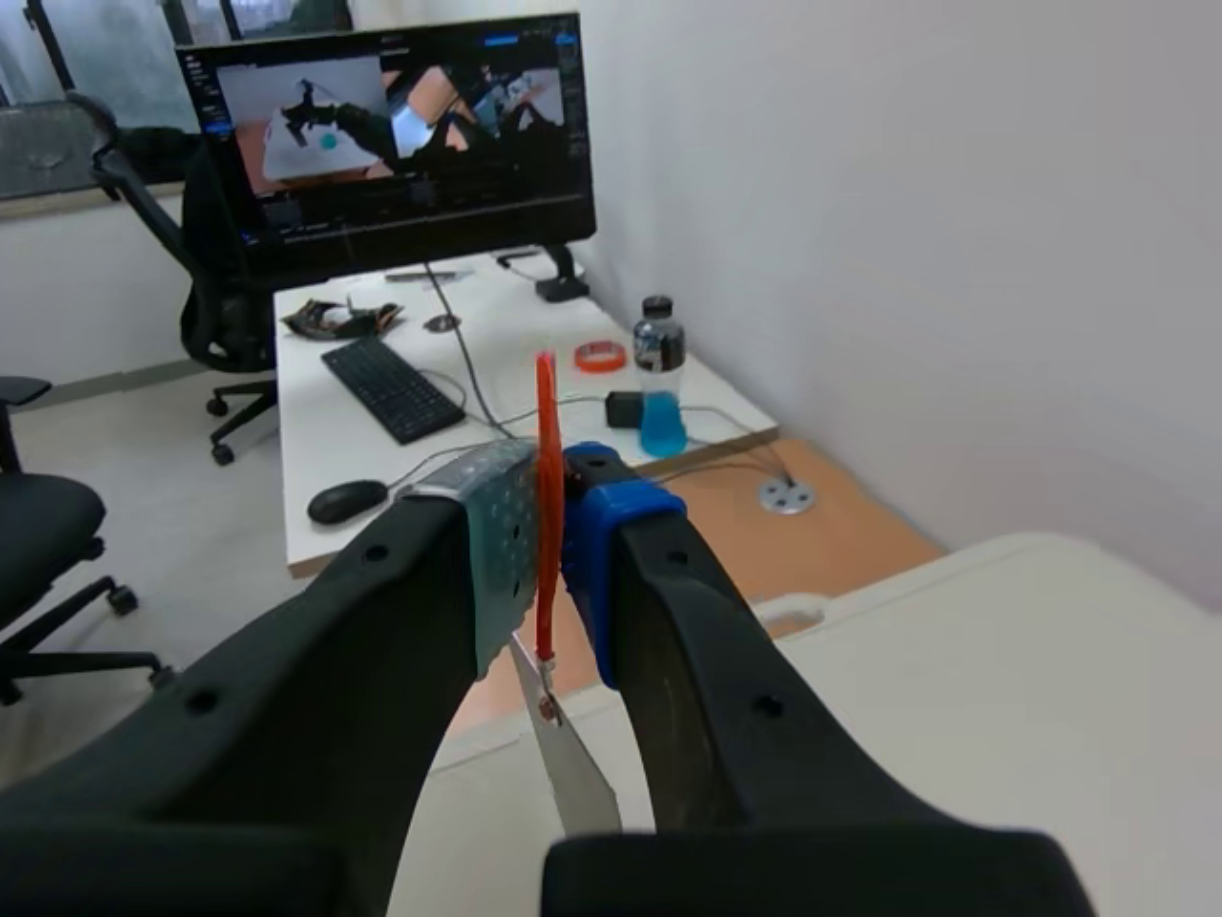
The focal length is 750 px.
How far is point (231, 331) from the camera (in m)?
2.287
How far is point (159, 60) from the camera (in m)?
2.721
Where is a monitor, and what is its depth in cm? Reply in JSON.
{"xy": [371, 151], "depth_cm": 120.2}
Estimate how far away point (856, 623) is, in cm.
49.8
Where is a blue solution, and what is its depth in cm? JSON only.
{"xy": [663, 438], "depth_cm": 105.4}
